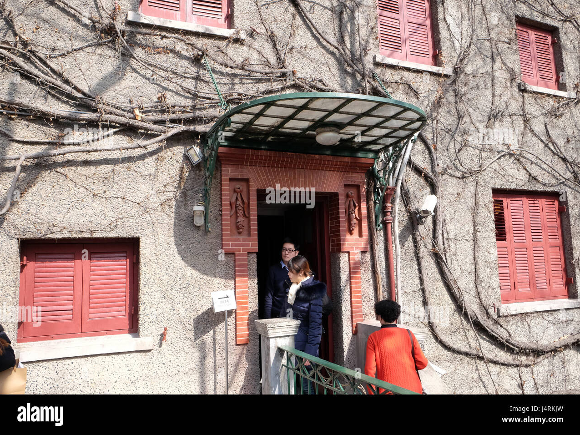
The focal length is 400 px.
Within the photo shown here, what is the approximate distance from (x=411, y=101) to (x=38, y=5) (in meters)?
5.02

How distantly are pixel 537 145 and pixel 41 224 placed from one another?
763 centimetres

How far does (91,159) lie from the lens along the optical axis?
14.5 feet

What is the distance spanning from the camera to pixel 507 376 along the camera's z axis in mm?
6166

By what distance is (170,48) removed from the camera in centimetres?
501

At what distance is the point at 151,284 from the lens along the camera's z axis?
451cm

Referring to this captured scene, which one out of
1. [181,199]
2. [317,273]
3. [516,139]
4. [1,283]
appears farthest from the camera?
[516,139]

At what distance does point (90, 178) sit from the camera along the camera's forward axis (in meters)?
4.42

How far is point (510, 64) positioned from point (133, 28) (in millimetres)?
6182

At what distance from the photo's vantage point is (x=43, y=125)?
435 cm

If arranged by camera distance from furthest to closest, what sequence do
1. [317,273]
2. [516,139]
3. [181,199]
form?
[516,139]
[317,273]
[181,199]

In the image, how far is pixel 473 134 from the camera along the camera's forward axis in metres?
6.65

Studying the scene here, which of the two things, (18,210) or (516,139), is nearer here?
(18,210)

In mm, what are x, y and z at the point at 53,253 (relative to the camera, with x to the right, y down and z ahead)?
(-2528, 387, 4326)

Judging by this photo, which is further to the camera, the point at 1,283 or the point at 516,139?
the point at 516,139

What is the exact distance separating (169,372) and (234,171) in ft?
7.91

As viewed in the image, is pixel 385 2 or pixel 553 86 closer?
pixel 385 2

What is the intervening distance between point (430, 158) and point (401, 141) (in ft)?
4.13

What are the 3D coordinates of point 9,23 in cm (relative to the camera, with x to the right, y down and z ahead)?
(-304, -210, 439)

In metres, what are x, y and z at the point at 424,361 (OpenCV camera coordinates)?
(1.20, 1.29, 3.61)

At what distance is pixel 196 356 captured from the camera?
4.58 metres

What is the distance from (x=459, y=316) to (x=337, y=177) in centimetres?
280

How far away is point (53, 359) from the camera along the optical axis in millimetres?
4005
